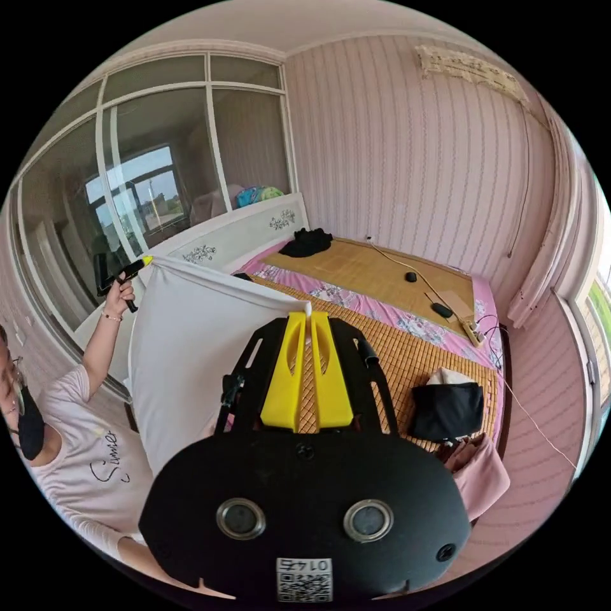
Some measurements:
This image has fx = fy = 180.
Of the two, the point at (405, 352) and the point at (305, 164), the farther is the point at (305, 164).
The distance between the lens and the point at (432, 421) is 0.47 metres.
Seen from the camera, of the point at (294, 230) and the point at (328, 176) the further one is the point at (294, 230).
Taking depth into account, the point at (284, 256) and the point at (305, 164) are 1.11 metres apart.
